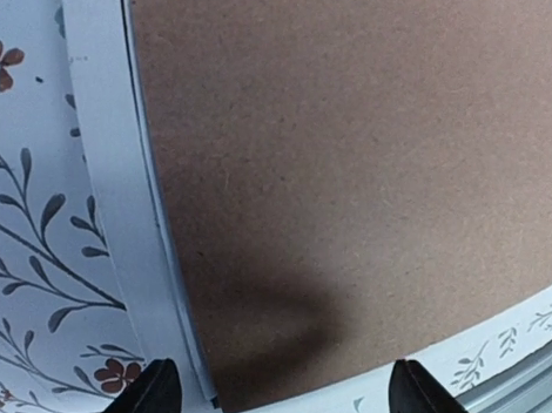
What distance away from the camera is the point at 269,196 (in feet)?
0.338

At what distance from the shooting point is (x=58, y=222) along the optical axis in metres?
0.104

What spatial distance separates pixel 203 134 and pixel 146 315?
2.08 inches

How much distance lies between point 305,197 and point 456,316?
71mm

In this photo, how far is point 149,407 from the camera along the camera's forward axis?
76 mm

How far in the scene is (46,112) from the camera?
9.7 cm

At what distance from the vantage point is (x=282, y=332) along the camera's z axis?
0.111 meters

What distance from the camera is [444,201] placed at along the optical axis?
0.379 ft

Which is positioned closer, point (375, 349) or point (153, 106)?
point (153, 106)

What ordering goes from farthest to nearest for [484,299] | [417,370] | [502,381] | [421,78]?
[502,381], [484,299], [421,78], [417,370]

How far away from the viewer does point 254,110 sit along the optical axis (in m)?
0.098

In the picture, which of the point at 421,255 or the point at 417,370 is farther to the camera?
the point at 421,255

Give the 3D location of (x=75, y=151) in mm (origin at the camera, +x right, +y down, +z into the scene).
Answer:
(-56, -15, 102)

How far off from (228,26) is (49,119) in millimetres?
56

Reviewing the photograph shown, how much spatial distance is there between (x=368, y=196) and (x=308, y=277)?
0.092ft

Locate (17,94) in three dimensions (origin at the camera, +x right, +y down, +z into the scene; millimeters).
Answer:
(-73, -30, 94)

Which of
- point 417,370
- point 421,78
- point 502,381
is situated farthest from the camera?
point 502,381

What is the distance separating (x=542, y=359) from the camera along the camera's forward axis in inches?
7.00

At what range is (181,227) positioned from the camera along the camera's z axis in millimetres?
100

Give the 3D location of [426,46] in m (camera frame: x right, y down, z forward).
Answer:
(0.045, -0.047, 0.106)

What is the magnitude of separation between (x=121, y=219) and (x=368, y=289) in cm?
7.2

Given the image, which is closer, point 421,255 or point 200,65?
point 200,65

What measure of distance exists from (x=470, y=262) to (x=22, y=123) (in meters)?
0.145
